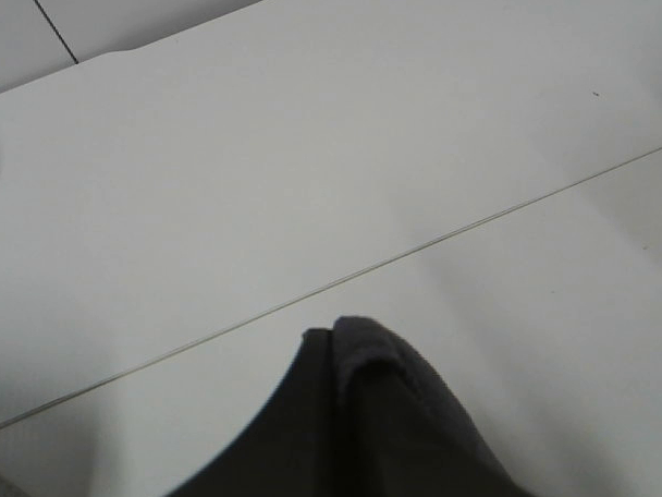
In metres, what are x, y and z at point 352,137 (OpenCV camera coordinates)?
(0.024, -0.128, 0.614)

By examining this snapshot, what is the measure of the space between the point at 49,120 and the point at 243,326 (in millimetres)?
512

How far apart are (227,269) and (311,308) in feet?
0.345

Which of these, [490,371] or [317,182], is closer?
[490,371]

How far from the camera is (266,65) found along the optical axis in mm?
746

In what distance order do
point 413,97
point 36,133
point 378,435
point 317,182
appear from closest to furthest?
point 378,435 → point 317,182 → point 413,97 → point 36,133

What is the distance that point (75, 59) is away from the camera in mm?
885

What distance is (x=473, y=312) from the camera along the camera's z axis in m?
0.447

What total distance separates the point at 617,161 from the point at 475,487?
52.4 centimetres

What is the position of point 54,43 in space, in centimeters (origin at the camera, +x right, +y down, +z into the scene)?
(-44.0, -32.8, 85.5)

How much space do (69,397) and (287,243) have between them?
0.239m

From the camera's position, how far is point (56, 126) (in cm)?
77.0

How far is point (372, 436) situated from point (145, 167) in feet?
2.120

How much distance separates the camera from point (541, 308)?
43.6 cm

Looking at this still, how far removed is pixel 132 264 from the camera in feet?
1.865

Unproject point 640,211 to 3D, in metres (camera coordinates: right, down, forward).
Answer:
(0.269, -0.032, 0.468)

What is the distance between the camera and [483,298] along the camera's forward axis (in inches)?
17.82

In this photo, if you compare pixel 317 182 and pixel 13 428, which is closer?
pixel 13 428

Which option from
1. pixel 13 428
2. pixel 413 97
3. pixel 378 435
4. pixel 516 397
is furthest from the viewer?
pixel 413 97

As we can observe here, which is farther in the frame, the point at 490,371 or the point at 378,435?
the point at 490,371

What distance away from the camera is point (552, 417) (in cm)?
38.5

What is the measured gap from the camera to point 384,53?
0.701 m

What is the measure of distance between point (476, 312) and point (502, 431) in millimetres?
97
